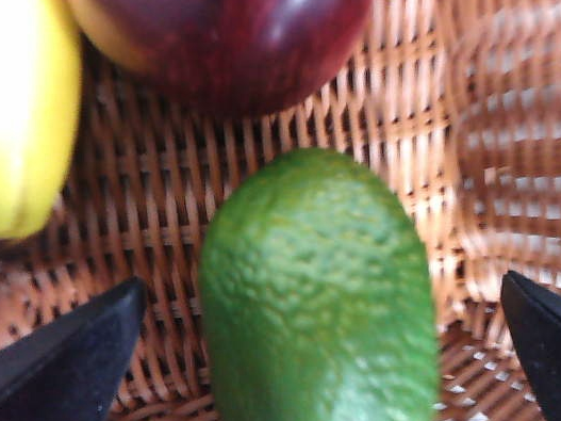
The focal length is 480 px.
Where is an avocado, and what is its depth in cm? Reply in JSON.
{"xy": [317, 310], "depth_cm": 9.7}
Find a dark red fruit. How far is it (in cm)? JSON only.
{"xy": [223, 1], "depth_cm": 8.6}
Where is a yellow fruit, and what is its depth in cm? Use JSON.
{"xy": [14, 75], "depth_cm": 10.1}
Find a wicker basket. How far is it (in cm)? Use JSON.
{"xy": [530, 107], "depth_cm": 12.7}
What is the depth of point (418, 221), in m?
0.157
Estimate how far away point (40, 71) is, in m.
0.105
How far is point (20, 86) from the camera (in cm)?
10.2
